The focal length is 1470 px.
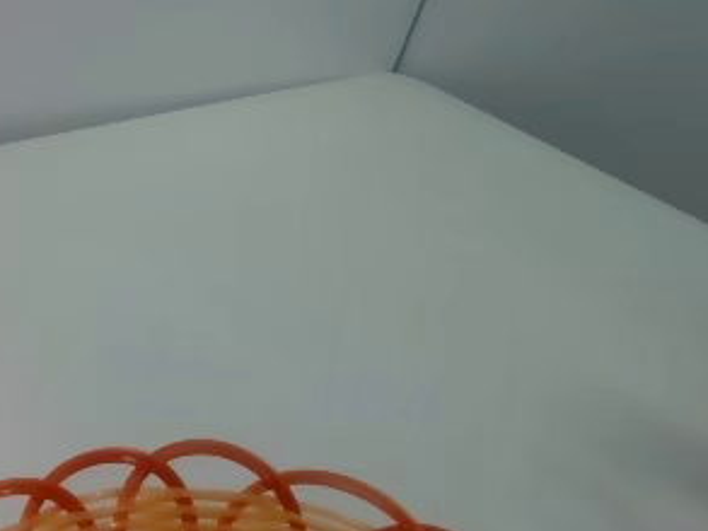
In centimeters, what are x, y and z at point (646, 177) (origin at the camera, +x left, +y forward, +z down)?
(-17.4, 88.8, -5.3)

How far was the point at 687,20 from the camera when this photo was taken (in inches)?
33.39

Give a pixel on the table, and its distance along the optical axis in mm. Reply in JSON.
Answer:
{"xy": [242, 278], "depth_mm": 574}

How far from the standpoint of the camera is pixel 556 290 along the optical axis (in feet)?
2.23

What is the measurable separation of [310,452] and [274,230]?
0.17 metres

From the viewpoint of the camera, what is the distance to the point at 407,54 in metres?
0.93

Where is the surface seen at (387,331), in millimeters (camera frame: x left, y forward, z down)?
(-13, 577, 26)

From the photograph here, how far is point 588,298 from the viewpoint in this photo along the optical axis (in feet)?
2.24

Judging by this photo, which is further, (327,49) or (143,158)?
(327,49)

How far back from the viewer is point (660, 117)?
872 mm

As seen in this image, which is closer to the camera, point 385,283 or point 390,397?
point 390,397

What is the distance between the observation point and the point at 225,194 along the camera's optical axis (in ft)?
2.12

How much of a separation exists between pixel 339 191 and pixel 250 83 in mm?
111

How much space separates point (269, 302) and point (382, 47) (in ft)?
1.20

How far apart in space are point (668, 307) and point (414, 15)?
0.940ft

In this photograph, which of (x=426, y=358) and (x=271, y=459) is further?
(x=426, y=358)

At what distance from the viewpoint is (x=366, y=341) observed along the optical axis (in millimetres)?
561

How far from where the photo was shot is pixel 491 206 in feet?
2.47
